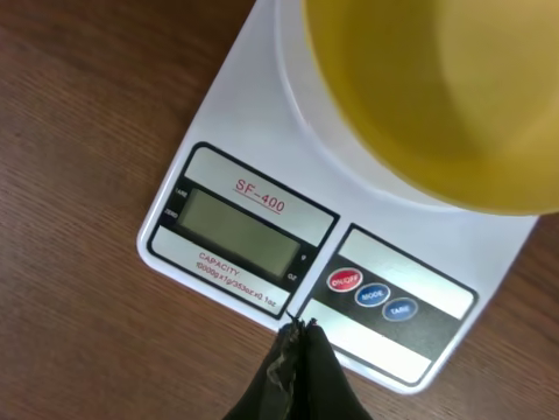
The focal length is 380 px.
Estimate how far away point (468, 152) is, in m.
0.142
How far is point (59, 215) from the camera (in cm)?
17.9
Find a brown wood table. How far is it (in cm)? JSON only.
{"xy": [42, 140], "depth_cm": 17.5}
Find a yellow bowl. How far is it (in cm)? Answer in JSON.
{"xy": [483, 93], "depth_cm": 14.3}
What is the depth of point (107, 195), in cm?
17.9
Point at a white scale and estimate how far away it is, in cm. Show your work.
Position in the image: (240, 130)
Edge pixels: (195, 118), (501, 281)
Size in pixels = sqrt((501 - 195)^2 + (281 - 118)^2) = 347 px
Real size ≈ 15.2 cm
Depth = focal length * real size / size in pixels = 380 * 15.2 / 347 = 16.6 cm
